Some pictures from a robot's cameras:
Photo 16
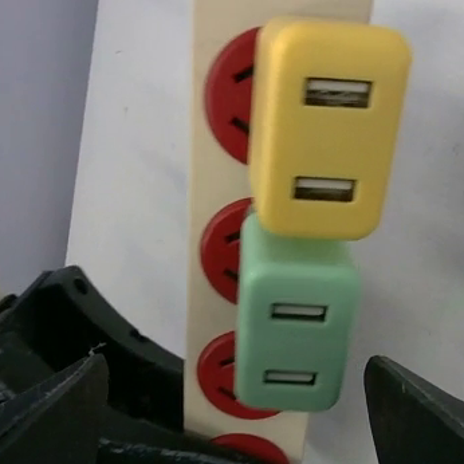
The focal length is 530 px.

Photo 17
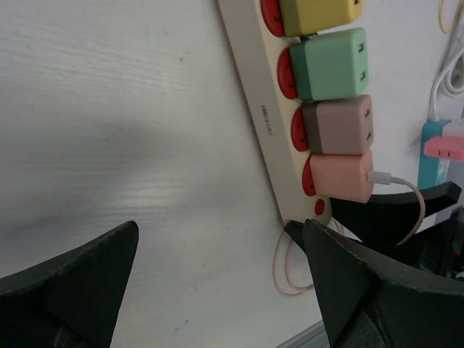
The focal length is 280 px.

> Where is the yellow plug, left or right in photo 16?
right
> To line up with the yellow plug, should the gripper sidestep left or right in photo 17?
right
